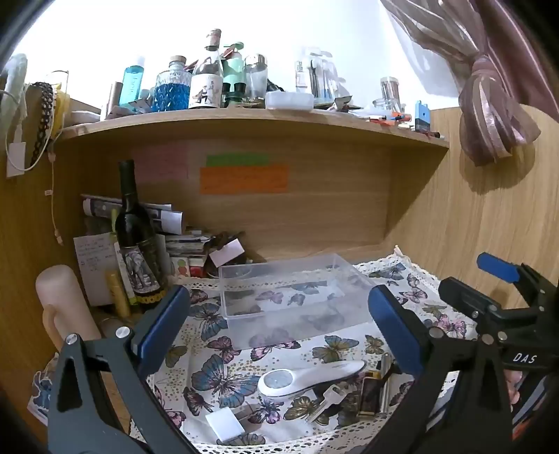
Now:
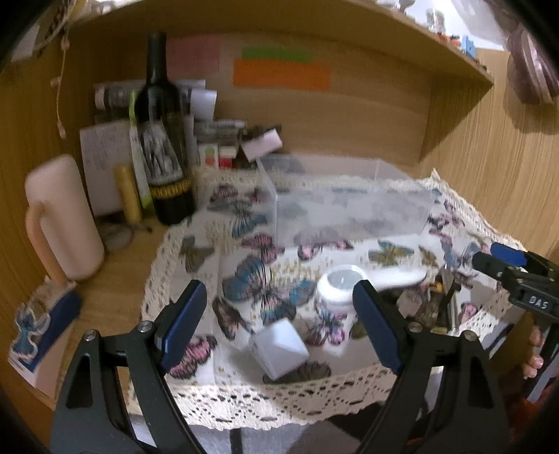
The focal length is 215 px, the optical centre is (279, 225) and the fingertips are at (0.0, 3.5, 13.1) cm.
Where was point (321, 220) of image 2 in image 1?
[276, 321]
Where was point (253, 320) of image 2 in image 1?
[212, 403]
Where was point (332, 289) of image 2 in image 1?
[266, 387]
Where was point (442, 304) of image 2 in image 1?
[375, 389]
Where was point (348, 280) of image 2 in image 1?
[280, 381]
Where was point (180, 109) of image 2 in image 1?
[152, 231]
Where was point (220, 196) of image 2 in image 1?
[192, 299]
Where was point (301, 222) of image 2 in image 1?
[259, 324]
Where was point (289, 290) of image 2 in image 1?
[241, 383]
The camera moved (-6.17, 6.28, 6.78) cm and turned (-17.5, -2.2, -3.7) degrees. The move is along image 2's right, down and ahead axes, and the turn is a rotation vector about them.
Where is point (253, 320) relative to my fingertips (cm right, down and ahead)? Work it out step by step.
Same point in image 1: (212, 403)
Lens distortion: too large to triangulate
Estimated depth ≈ 17.4 cm
Right of the camera ≈ -2.3 cm
Down from the camera ≈ 8.3 cm
From the fingertips = (right, down, depth) - fingertips = (-2.3, 8.3, 17.4) - (0.0, 3.5, 13.1) = (-2.3, 4.8, 4.3) cm
Would the fingertips close on that exact spot? no
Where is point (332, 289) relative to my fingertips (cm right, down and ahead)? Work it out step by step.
Same point in image 1: (266, 387)
Lens distortion: too large to triangulate
Estimated depth ≈ 17.3 cm
Right of the camera ≈ 4.4 cm
Down from the camera ≈ 5.4 cm
From the fingertips = (right, down, depth) - fingertips = (4.4, 5.4, 17.3) - (0.0, 3.5, 13.1) = (4.4, 1.9, 4.2) cm
Would the fingertips close on that exact spot? no
